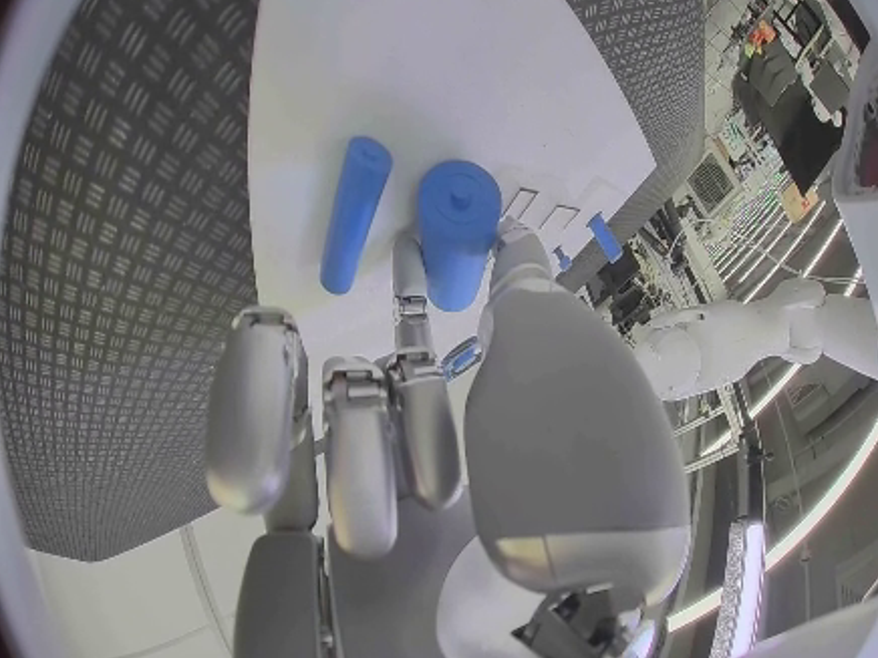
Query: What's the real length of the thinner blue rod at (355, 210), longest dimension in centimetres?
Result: Around 4.8cm long.
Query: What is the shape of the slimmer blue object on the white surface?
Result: A long, thin cylinder
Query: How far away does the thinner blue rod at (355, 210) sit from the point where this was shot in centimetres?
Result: Depth: 7.6cm.
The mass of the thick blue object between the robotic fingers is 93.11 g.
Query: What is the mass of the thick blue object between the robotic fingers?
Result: The mass of the thick blue object is 93.11 g.
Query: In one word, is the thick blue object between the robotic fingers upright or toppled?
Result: Upright
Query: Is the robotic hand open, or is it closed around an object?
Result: Closed around an object
